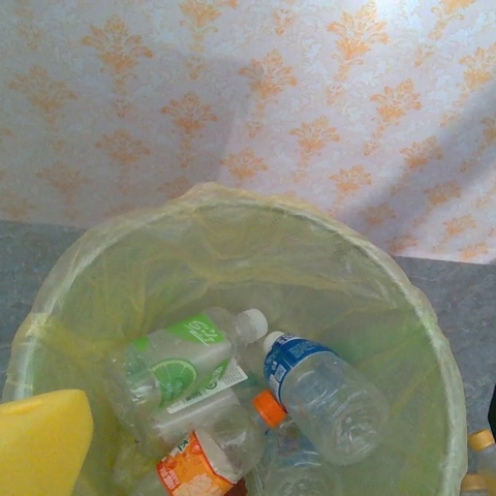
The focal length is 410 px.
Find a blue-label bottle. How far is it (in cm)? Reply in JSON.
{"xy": [319, 388], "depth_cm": 32.4}
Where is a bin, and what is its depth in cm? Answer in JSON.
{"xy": [428, 331], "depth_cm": 28.6}
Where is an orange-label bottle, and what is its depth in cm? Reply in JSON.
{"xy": [196, 466], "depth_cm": 33.1}
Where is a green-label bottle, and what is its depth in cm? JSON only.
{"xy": [180, 366], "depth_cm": 33.3}
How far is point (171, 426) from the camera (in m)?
0.35
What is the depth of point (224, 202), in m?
0.30
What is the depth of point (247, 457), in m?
0.35
